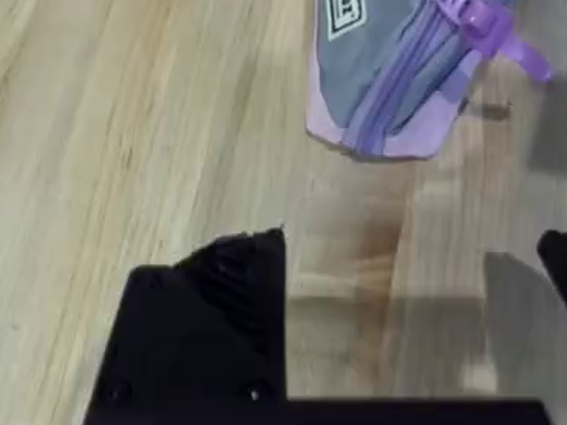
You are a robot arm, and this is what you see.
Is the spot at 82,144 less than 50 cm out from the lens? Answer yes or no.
Yes
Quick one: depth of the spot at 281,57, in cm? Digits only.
30.5
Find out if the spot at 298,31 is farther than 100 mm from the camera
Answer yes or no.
Yes
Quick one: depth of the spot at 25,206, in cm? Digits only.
29.7
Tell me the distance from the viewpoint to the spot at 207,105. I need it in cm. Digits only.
30.2
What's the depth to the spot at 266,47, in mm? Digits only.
307
